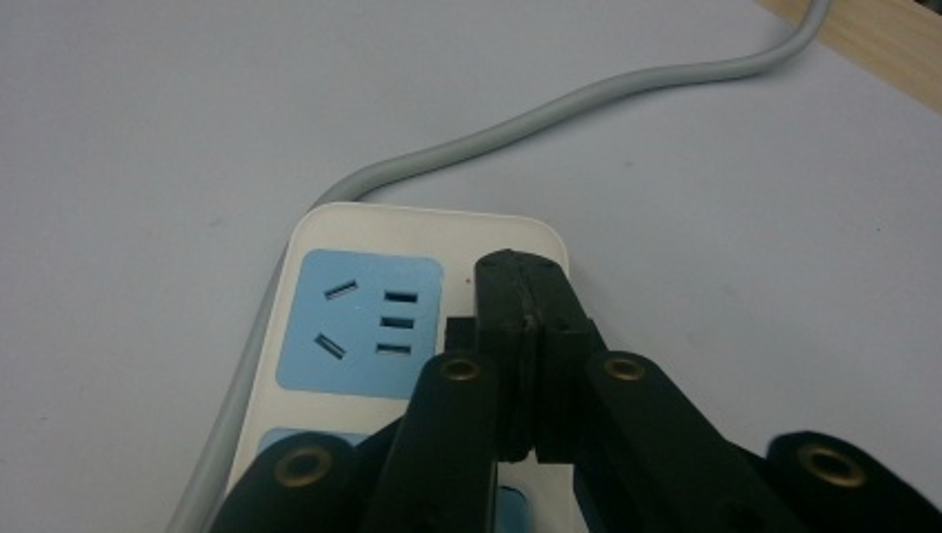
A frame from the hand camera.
Prompt: Compared with 2 cm, is the blue socket panel at [363, 323] narrower? Yes or no?
Response: no

Prompt: If someone slid the strip at [423, 234] over to the blue socket panel at [363, 323], would it travel up or down in the frame?
Response: down

